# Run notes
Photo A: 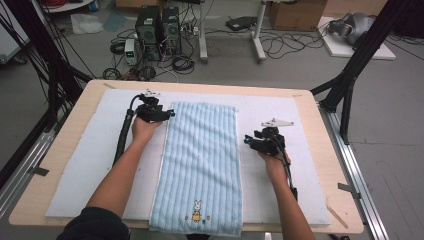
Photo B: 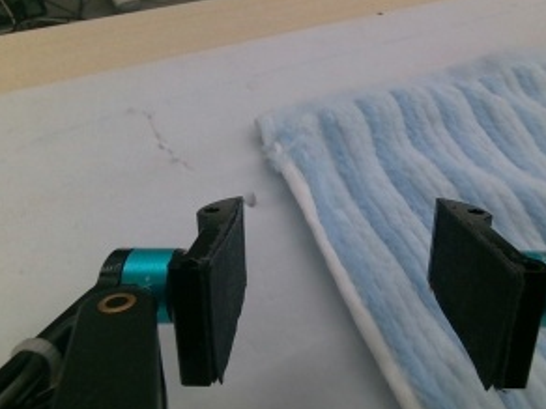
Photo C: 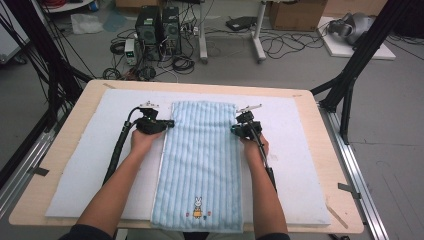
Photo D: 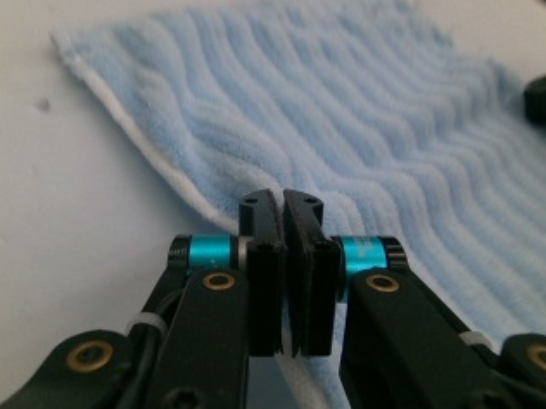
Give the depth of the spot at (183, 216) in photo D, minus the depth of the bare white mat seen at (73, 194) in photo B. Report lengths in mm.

-36 millimeters

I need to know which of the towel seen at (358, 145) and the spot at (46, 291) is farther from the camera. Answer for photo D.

The towel seen at (358, 145)

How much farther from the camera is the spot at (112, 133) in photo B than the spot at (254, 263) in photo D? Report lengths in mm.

93 millimeters

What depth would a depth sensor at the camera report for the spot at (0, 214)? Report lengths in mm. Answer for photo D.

Roughly 107 millimeters

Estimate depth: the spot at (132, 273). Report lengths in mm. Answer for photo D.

Roughly 111 millimeters

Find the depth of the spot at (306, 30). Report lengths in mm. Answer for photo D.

Roughly 216 millimeters

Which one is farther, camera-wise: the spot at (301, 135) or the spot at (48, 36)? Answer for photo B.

The spot at (48, 36)

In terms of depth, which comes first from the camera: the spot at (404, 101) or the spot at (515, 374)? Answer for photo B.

The spot at (515, 374)

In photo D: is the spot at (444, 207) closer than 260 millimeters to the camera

Yes

